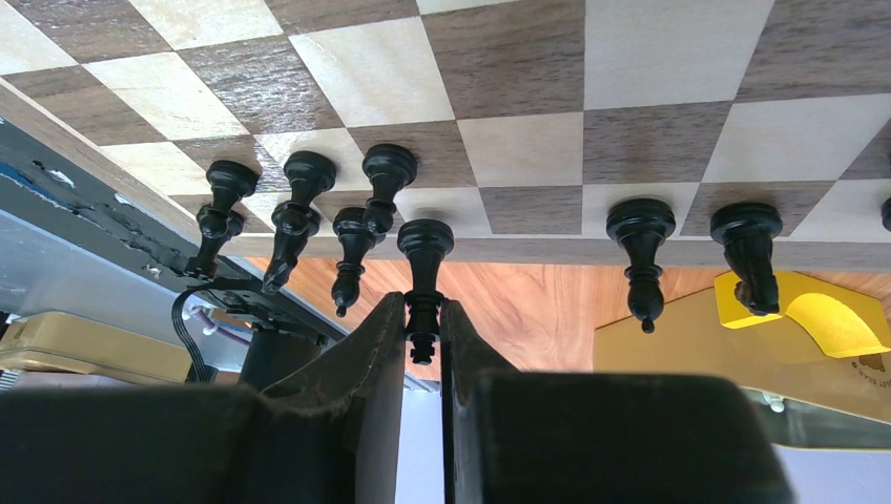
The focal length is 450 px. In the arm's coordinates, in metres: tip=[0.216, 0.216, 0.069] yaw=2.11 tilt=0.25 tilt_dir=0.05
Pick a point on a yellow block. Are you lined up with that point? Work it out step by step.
Yellow block: pixel (840, 315)
Going straight down, the gripper lands at: (429, 261)
Offset right in the picture ≈ 0.191 m
Offset up in the picture ≈ -0.065 m
Picture right, in the arm's axes = (cos(yaw), sin(yaw)) = (cos(2.11), sin(2.11)) = (-0.513, 0.858)
Picture up, in the arm's axes = (-sin(yaw), cos(yaw)) = (-0.858, -0.513)
Move = offset right × picture right + offset up × picture up = 0.191 × (-0.513, 0.858) + (-0.065) × (-0.858, -0.513) = (-0.042, 0.197) m
New position = tip + move = (0.216, 0.216) + (-0.042, 0.197) = (0.174, 0.413) m
Distance to move = √((-0.042)² + 0.197²) = 0.201 m
Lined up (within 0.02 m)? 0.201 ≥ 0.02, so no
